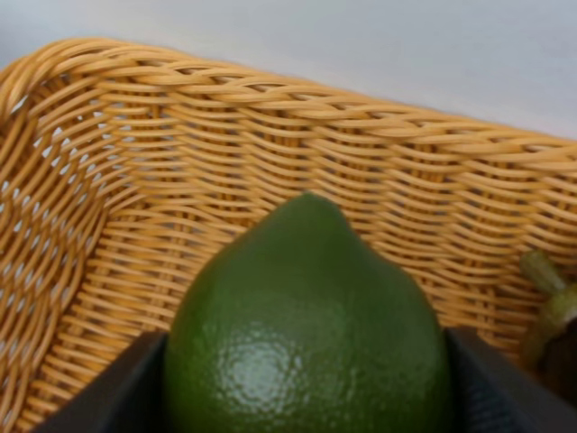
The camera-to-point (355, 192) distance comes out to 25.3 centimetres.
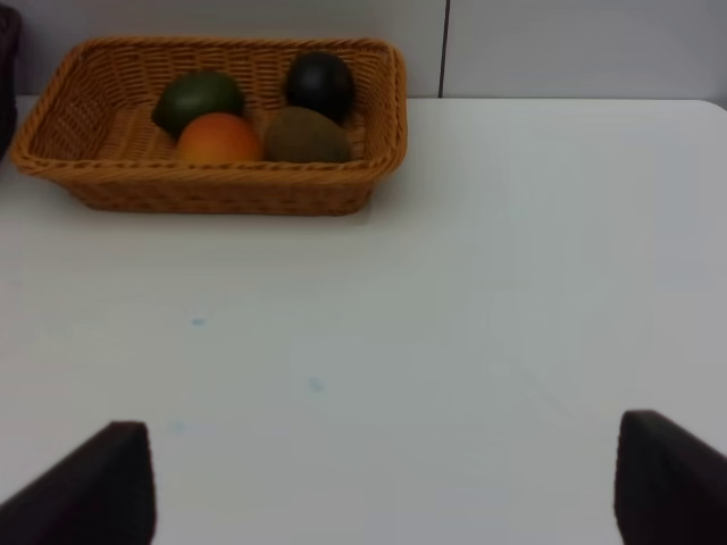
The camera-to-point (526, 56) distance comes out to 58.6 centimetres.
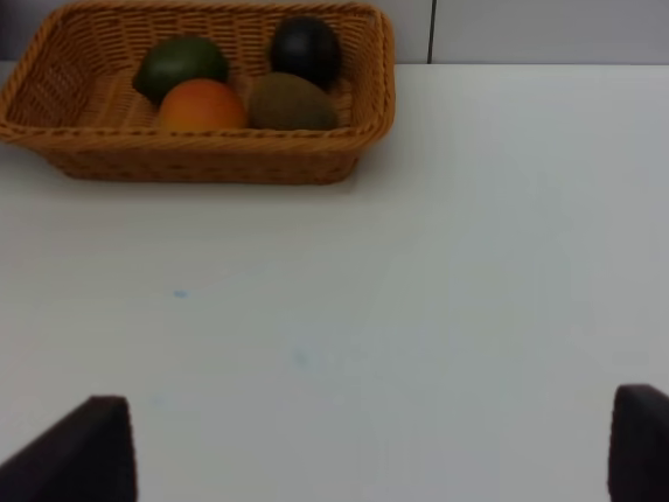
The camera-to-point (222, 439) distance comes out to 36.7 centimetres.
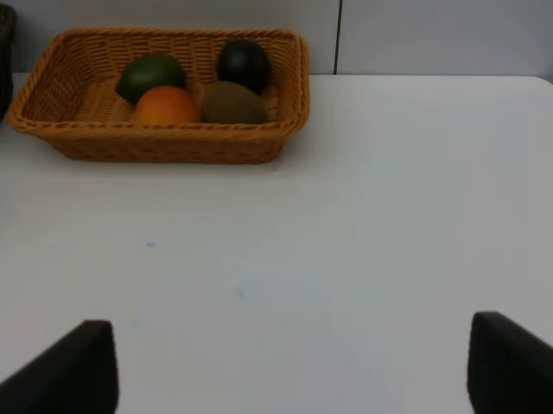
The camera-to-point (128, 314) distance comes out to 38.8 centimetres.
